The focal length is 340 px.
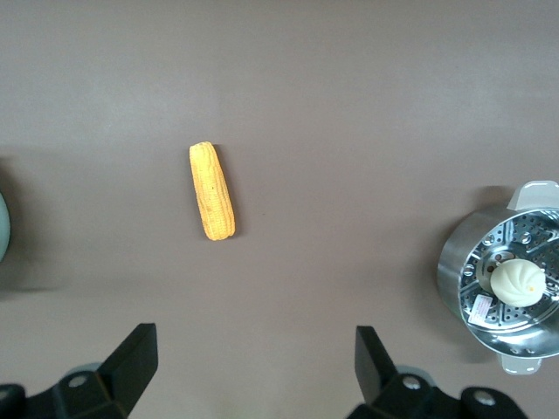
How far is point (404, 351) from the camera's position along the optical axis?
607 millimetres

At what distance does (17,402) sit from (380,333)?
0.588 meters

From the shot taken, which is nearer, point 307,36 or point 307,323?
point 307,36

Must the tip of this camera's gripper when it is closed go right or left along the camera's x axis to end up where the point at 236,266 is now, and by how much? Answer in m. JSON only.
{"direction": "left", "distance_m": 0.068}

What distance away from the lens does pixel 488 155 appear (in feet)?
1.786

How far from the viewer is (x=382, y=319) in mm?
597

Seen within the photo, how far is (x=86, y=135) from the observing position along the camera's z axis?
55.1cm

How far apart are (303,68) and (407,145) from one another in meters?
0.206

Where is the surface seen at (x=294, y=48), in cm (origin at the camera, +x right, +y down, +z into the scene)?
(2.0, -25.2, 52.2)

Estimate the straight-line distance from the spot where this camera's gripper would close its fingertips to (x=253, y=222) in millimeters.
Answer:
411

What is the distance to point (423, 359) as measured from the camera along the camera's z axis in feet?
1.999

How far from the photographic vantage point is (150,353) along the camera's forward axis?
14.4 centimetres

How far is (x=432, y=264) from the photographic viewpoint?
57.8 centimetres

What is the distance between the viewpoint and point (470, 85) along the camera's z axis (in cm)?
52.6

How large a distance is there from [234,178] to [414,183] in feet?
0.972

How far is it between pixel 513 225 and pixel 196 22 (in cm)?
60.6

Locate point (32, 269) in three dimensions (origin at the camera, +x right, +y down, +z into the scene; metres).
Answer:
(-0.440, 0.103, 0.592)

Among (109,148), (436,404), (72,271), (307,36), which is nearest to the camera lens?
(436,404)

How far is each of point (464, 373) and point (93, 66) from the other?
0.827m

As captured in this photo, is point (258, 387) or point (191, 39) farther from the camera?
point (258, 387)

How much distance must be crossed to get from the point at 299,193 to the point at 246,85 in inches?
7.50

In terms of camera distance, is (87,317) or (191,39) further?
(87,317)

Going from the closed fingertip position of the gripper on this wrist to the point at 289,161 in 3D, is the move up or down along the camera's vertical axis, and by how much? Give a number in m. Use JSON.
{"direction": "up", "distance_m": 0.140}

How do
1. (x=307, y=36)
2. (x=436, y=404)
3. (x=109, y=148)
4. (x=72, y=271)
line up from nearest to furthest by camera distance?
(x=436, y=404), (x=307, y=36), (x=109, y=148), (x=72, y=271)

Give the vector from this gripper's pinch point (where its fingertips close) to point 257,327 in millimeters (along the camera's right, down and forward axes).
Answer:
(-33, 149, 439)

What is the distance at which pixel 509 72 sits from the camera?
52.2 cm

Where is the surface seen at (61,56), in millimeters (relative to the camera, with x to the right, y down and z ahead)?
(-349, -245, 531)
